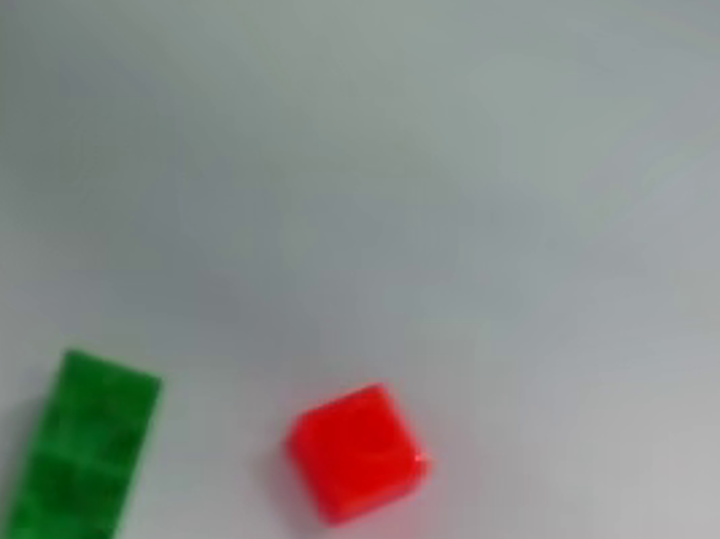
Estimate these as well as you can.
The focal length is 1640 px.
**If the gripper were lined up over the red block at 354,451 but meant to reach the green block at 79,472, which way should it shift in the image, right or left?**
Left.

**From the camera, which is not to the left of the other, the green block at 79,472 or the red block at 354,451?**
The red block.

